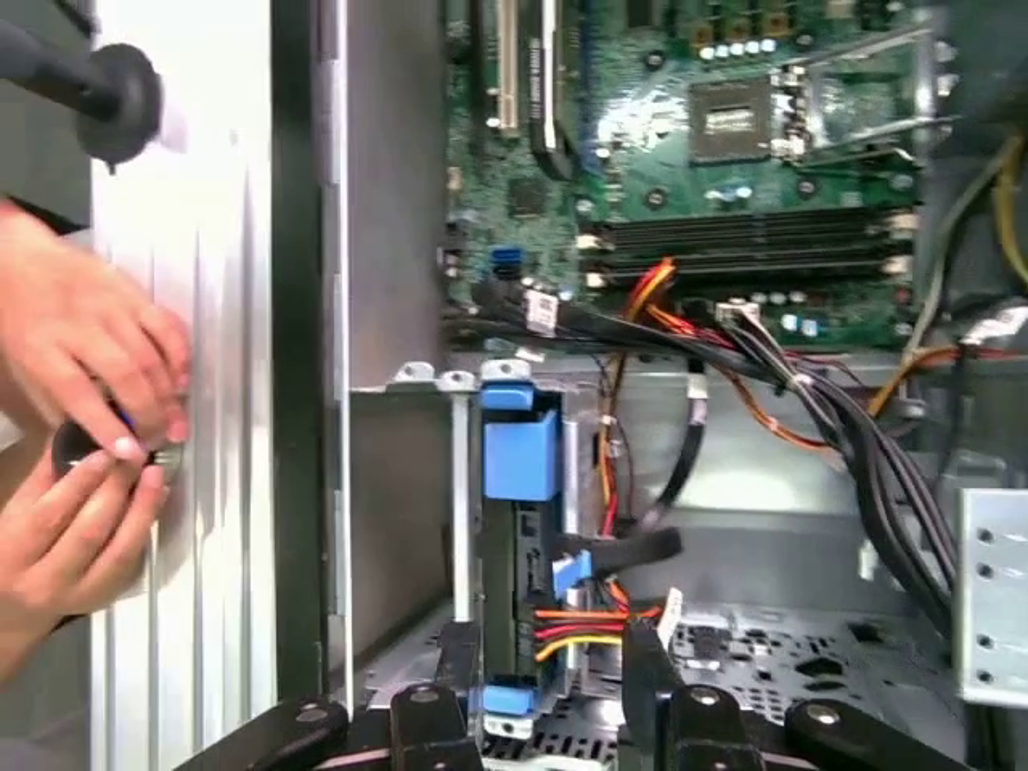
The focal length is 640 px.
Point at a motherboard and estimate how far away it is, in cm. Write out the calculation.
Location: (741, 140)
Edges: (449, 166), (921, 176)
Size in the image = sqrt((921 - 449)**2 + (176 - 166)**2) = 472 px
Physical size ~ 24.6 cm
Distance from the camera = focal length * physical size / size in the image = 640 * 24.6 / 472 = 33.4 cm
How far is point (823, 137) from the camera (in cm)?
31.4
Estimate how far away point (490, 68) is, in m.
0.36
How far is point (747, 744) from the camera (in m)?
0.10
